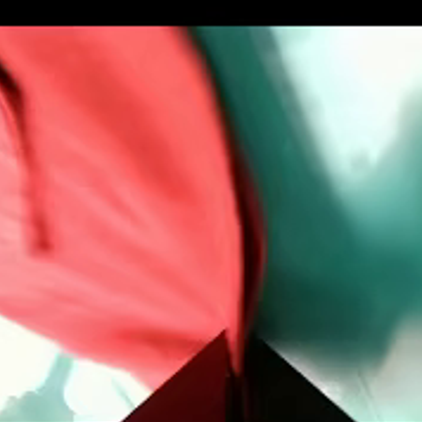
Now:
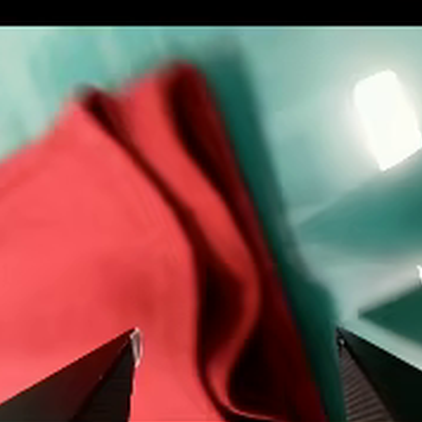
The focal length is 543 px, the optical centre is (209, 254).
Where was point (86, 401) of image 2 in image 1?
on the gripper
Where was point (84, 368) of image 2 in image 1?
on the gripper
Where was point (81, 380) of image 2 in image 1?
on the gripper
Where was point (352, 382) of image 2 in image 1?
on the gripper
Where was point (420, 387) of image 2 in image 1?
on the gripper
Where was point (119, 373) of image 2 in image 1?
on the gripper
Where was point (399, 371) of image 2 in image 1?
on the gripper
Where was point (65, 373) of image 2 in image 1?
on the gripper
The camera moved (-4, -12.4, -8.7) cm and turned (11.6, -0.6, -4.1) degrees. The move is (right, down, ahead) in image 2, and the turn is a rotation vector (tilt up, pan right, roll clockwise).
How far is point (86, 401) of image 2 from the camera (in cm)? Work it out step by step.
Match in image 1: it moves with the camera, so can't triangulate
Depth ≈ 14.5 cm
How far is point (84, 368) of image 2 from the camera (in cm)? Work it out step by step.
Match in image 1: it moves with the camera, so can't triangulate
Depth ≈ 15.9 cm
